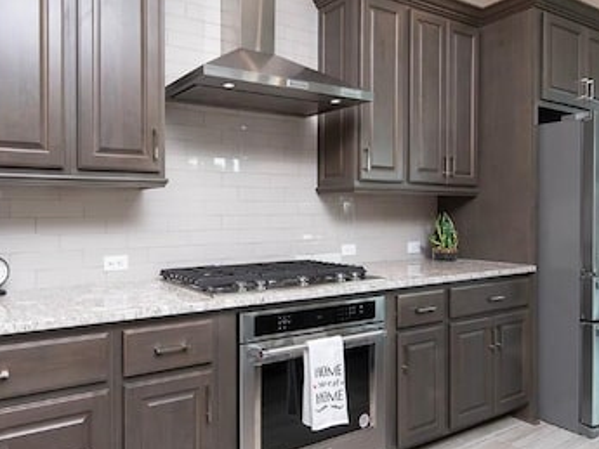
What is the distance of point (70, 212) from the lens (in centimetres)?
217

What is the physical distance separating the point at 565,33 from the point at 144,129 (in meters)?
2.83

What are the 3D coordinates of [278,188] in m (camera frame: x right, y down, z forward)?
(-0.14, -0.22, 2.92)

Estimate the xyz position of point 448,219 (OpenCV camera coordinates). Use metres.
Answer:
(1.03, -0.04, 3.63)

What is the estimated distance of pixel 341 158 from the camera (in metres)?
2.94

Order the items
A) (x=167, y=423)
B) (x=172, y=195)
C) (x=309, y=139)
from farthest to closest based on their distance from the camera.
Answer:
1. (x=309, y=139)
2. (x=172, y=195)
3. (x=167, y=423)

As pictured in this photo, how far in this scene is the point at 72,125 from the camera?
6.02 feet

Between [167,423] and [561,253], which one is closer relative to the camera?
[167,423]

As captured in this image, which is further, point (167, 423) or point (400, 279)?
point (400, 279)

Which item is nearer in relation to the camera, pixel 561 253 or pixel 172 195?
pixel 172 195

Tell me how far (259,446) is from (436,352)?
3.80 ft

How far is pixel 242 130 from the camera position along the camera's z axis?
2743 millimetres

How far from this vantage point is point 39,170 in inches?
70.1

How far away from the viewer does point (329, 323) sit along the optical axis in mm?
2210

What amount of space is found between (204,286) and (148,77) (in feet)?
3.06

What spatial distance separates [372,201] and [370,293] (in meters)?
1.14

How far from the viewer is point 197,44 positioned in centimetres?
253

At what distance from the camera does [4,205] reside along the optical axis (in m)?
1.99

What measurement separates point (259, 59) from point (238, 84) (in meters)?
0.20

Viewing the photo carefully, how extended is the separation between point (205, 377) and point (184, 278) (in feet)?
1.69

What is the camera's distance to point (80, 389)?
1.58 m

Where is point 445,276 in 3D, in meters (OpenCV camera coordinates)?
(0.76, 0.28, 2.77)

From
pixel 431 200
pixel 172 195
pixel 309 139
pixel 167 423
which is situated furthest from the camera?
pixel 431 200
